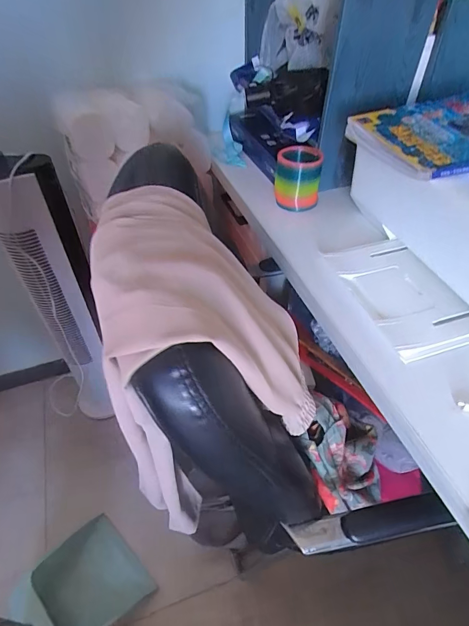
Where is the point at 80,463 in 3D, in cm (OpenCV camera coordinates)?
(-46.3, 45.2, 113.0)

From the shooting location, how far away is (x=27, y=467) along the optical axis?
3.724ft

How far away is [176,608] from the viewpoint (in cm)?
89.6

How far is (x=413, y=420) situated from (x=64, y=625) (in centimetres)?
86.8

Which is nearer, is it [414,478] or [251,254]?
[414,478]

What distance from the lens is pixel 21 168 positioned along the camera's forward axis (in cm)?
66.2

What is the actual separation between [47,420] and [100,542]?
1.397 feet

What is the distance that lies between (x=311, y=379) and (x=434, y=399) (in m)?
0.223

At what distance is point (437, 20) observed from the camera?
592mm

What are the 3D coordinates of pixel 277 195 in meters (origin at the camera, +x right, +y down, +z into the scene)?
(0.081, -0.219, 0.700)

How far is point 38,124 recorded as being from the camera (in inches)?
28.25

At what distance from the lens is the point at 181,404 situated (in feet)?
0.935

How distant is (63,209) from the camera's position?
72.7 cm

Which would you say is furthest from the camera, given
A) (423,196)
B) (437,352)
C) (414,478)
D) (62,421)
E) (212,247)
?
(62,421)

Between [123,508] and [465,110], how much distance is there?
1161 millimetres

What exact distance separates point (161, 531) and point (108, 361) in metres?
0.888

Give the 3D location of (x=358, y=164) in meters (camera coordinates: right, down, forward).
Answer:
(0.196, -0.233, 0.591)

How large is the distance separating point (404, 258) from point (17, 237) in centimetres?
70.6

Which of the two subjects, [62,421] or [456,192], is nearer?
[456,192]

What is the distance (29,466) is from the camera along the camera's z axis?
1.136 m

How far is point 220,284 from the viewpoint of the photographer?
34.2 cm

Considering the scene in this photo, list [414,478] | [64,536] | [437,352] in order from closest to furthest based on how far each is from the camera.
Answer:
1. [437,352]
2. [414,478]
3. [64,536]

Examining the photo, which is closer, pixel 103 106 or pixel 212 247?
pixel 212 247
